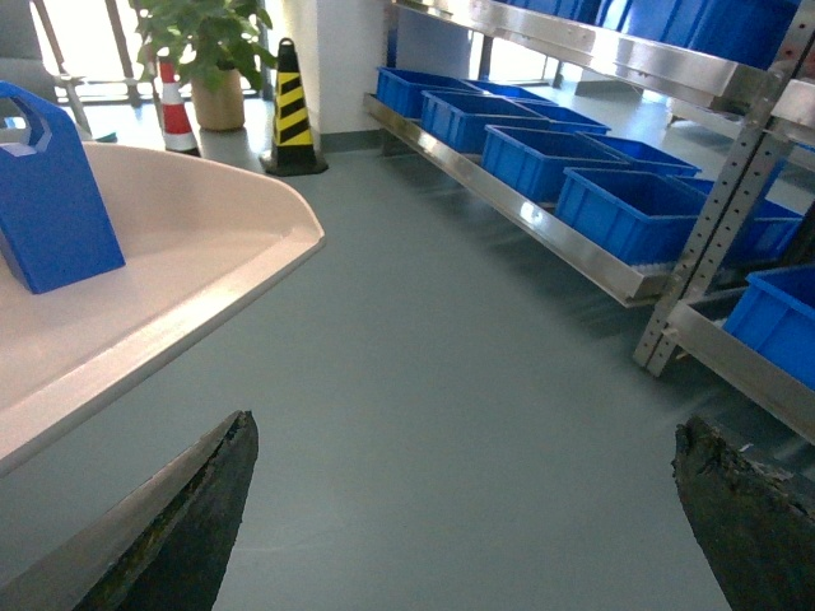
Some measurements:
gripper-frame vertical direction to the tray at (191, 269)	Down.
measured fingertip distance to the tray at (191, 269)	22 centimeters.
